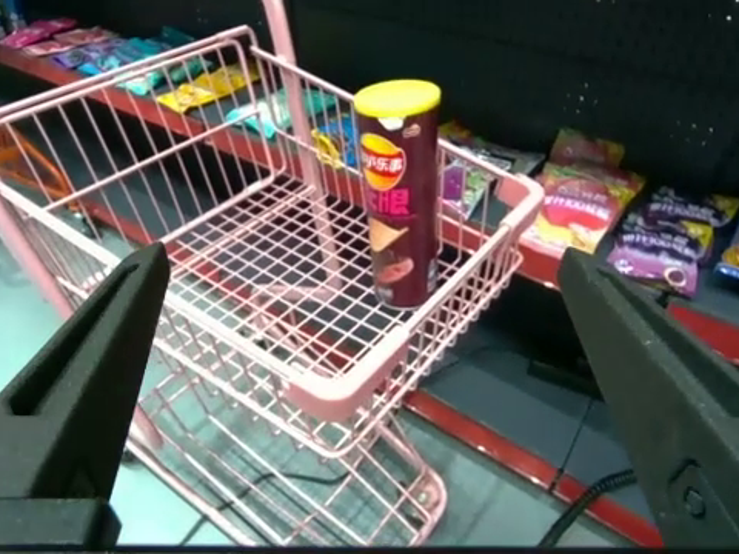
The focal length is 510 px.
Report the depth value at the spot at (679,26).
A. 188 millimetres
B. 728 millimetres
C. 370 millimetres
B
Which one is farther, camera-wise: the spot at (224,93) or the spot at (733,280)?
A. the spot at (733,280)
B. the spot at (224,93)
B
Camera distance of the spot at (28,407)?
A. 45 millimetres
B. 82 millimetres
B
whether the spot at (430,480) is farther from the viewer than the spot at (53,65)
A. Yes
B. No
B
